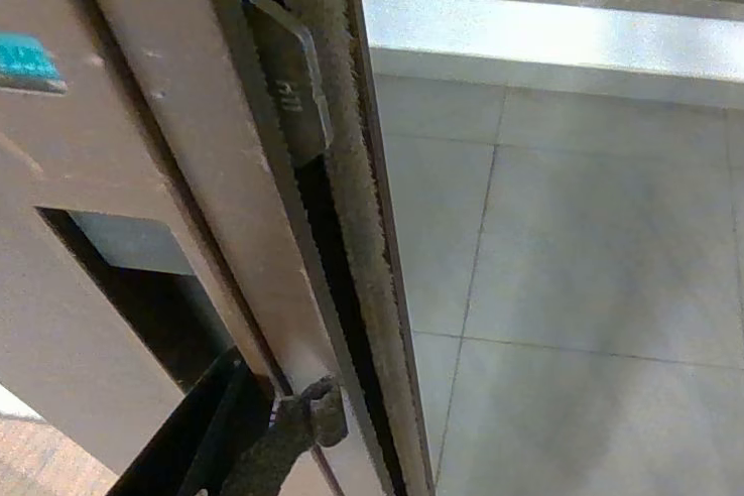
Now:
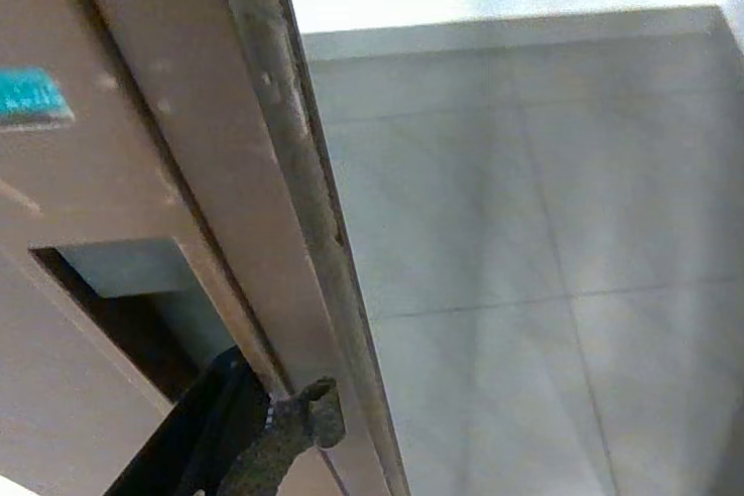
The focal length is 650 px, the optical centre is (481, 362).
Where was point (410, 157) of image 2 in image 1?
[612, 199]
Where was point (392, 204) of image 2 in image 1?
[586, 240]
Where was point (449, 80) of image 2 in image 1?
[663, 130]
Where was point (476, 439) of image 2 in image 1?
[627, 491]
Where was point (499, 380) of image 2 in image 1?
[661, 438]
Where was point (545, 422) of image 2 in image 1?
[702, 492]
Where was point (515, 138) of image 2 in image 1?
[720, 199]
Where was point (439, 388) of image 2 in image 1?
[599, 431]
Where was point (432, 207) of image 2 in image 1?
[625, 251]
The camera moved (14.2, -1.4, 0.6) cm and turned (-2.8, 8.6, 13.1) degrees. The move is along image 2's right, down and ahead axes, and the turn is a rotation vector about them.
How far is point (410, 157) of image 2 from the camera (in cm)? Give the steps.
In image 1: (612, 199)
Lens distortion: small
With the camera's turn undone = (612, 199) rotated by (2.8, -8.6, -13.1) degrees = (471, 153)
Parallax in x = 471 - 410 = 61 px
Pixels from centre = 471 - 481 = -10 px
Depth = (focal length × move right - pixels from centre × move ahead) / parallax = (650 × 14.2 - (-10) × 0.6) / 61 = (9230 - (-6)) / 61 = 9236 / 61 = 151.4 cm
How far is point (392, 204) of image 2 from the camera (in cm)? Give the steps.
In image 1: (586, 240)
Lens distortion: small
With the camera's turn undone = (586, 240) rotated by (2.8, -8.6, -13.1) degrees = (455, 199)
Parallax in x = 455 - 392 = 63 px
Pixels from centre = 455 - 481 = -26 px
Depth = (focal length × move right - pixels from centre × move ahead) / parallax = (650 × 14.2 - (-26) × 0.6) / 63 = (9230 - (-15.6)) / 63 = 9245.6 / 63 = 146.8 cm
